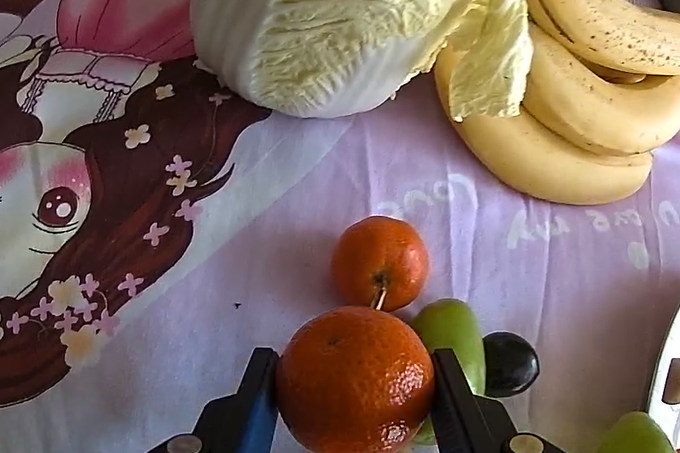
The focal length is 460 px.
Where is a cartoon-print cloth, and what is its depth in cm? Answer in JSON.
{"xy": [32, 239], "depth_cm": 16.5}
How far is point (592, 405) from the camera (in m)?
0.188
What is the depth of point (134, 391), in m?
0.153
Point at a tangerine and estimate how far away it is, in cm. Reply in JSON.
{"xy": [353, 372], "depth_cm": 10.0}
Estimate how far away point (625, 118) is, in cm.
19.1
